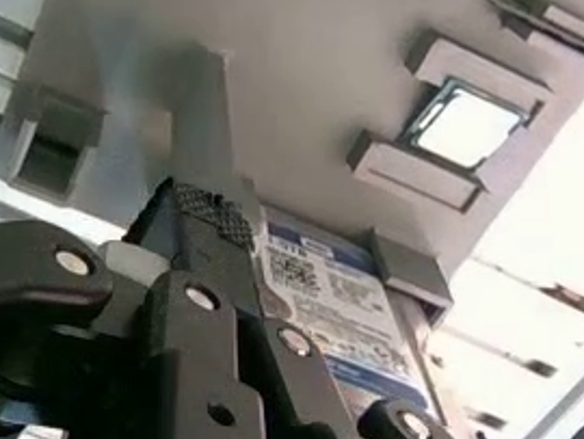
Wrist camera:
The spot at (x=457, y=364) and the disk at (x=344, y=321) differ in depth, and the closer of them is the disk at (x=344, y=321).
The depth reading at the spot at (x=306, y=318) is 0.312 m.
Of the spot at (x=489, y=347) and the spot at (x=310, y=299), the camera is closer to the spot at (x=310, y=299).
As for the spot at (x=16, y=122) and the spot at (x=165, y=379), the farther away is the spot at (x=16, y=122).
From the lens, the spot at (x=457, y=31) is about 0.362 m away.
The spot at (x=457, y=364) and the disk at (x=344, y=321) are 0.145 m apart.
